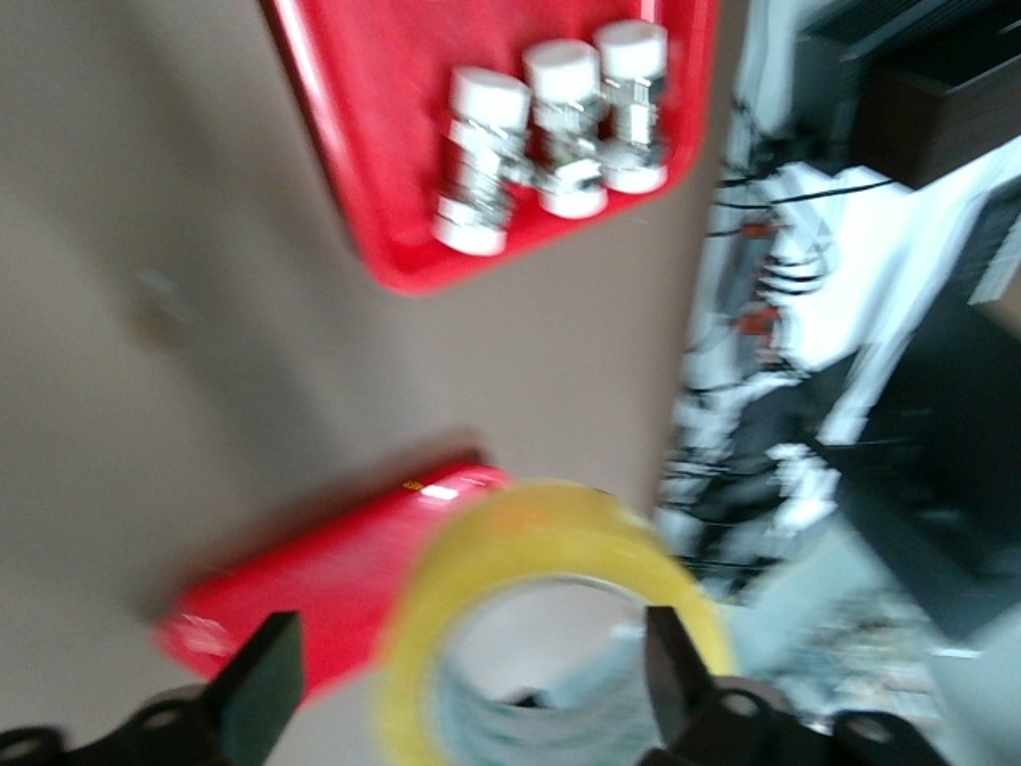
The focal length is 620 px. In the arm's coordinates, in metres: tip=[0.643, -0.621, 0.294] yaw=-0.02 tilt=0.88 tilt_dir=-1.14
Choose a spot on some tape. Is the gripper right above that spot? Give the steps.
Tape: at (544, 530)
Where the gripper would land: (239, 149)
Offset right in the picture ≈ 0.034 m
Offset up in the picture ≈ -0.014 m
Picture right, in the arm's axes = (cos(yaw), sin(yaw)) = (cos(-0.02), sin(-0.02)) = (1.000, -0.020)
Picture up, in the arm's axes = (-sin(yaw), cos(yaw)) = (0.020, 1.000)
Move = offset right × picture right + offset up × picture up = 0.034 × (1.000, -0.020) + (-0.014) × (0.020, 1.000) = (0.034, -0.015) m
Goal = tip + move = (0.643, -0.621) + (0.034, -0.015) = (0.677, -0.636) m
Distance to move = √(0.034² + (-0.015)²) = 0.037 m
Lined up (within 0.02 m)? 0.037 ≥ 0.02, so no
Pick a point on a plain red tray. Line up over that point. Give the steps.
Plain red tray: at (370, 63)
Where the gripper would land: (239, 149)
Offset right in the picture ≈ 0.080 m
Offset up in the picture ≈ 0.032 m
Picture right, in the arm's axes = (cos(yaw), sin(yaw)) = (cos(-0.02), sin(-0.02)) = (1.000, -0.020)
Picture up, in the arm's axes = (-sin(yaw), cos(yaw)) = (0.020, 1.000)
Move = offset right × picture right + offset up × picture up = 0.080 × (1.000, -0.020) + 0.032 × (0.020, 1.000) = (0.081, 0.030) m
Goal = tip + move = (0.643, -0.621) + (0.081, 0.030) = (0.724, -0.591) m
Distance to move = √(0.081² + 0.030²) = 0.086 m
Lined up to begin with (within 0.02 m)? 0.086 ≥ 0.02, so no
